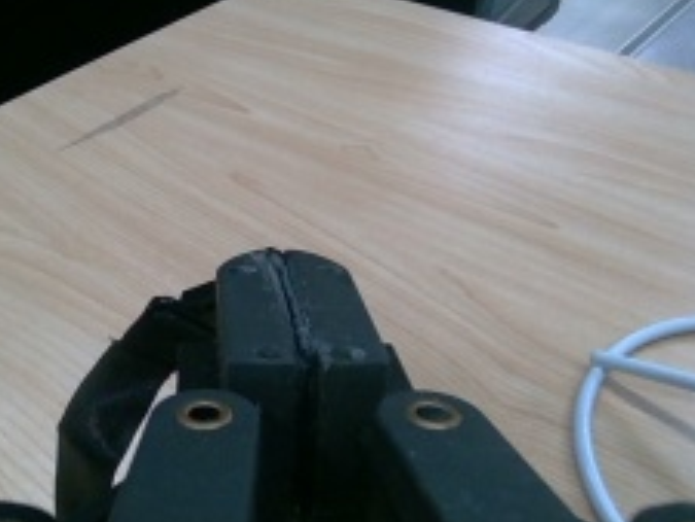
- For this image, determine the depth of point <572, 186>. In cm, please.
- Around 34.3 centimeters
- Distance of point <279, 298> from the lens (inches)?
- Around 3.8 inches
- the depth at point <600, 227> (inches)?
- Around 12.6 inches
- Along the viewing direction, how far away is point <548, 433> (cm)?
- Around 23.5 centimeters
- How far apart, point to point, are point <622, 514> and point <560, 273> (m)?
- Around 0.106 meters
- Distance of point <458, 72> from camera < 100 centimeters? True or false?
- True
